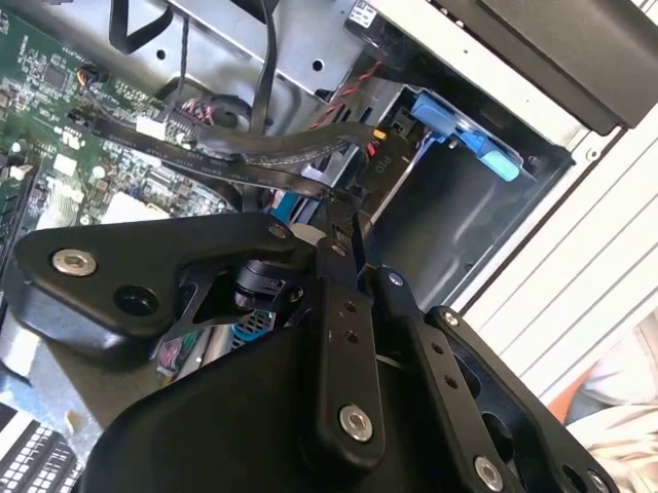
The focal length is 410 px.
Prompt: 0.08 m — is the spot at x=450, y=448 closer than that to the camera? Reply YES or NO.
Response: YES

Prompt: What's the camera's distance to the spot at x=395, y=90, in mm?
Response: about 149 mm

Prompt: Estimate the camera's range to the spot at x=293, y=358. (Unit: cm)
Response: about 8.1 cm

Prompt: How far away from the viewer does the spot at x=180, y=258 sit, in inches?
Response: about 3.3 in

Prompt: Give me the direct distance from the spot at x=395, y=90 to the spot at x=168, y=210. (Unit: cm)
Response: about 20.9 cm

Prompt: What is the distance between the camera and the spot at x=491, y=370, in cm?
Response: about 10.2 cm

